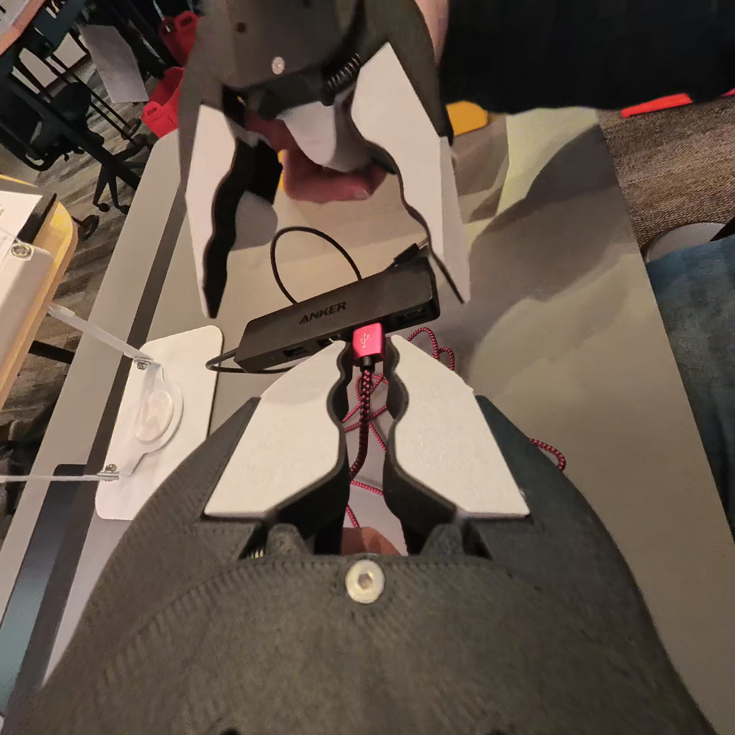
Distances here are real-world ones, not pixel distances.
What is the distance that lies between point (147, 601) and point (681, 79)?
352 mm

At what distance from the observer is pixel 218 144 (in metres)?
0.147

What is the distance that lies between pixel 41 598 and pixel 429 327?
54.0 centimetres

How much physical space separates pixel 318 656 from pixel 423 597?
1.7 cm

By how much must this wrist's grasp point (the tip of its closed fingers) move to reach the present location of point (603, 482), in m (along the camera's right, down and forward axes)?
(0.149, 0.083, 0.053)

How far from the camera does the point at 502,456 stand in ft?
0.243

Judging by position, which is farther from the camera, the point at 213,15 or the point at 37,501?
the point at 37,501

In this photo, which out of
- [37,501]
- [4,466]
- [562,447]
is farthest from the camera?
[4,466]

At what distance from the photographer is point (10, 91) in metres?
1.737

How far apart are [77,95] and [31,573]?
2.885 meters

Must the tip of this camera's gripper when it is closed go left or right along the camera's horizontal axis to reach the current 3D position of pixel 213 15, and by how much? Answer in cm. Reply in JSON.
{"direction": "left", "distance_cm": 6.6}

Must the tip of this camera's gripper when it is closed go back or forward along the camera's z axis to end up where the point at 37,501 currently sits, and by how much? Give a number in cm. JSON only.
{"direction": "forward", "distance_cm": 28.3}

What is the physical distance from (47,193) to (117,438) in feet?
0.906

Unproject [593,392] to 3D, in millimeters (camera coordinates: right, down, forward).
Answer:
(156, 17, 213)

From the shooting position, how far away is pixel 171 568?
0.178 ft

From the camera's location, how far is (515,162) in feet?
0.975

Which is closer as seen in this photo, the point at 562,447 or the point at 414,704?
the point at 414,704

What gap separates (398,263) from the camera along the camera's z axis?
301mm

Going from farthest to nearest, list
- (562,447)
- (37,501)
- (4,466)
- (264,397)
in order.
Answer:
(4,466) → (37,501) → (562,447) → (264,397)

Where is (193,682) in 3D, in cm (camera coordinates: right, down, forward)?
(-2.2, 4.0, 4.0)

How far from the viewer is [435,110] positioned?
117 mm

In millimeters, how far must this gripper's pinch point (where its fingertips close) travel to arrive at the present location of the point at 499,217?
228

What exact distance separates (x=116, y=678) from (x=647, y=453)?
25.6cm

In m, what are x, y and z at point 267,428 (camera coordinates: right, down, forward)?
(-0.027, 0.016, 0.082)

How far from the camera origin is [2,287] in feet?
0.742

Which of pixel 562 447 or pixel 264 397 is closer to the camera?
pixel 264 397

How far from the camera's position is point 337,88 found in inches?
5.20
